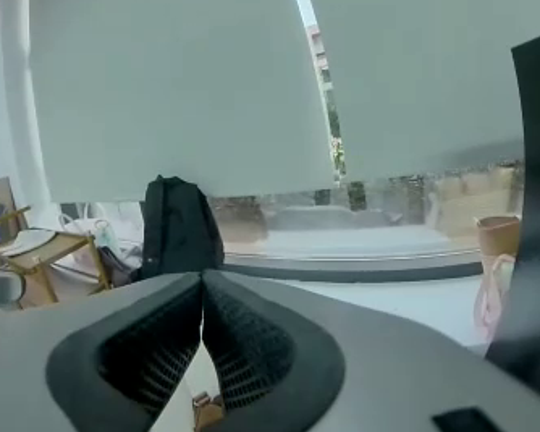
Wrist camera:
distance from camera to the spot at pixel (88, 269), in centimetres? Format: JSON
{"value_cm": 102.3}
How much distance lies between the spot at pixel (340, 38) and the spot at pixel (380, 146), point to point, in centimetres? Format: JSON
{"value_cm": 32.3}
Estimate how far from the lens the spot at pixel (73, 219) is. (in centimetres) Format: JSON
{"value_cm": 131.9}
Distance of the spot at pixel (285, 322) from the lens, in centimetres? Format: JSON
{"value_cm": 7.7}
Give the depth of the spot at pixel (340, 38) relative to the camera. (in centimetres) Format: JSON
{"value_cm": 57.2}
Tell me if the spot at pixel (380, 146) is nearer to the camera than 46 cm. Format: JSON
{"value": false}
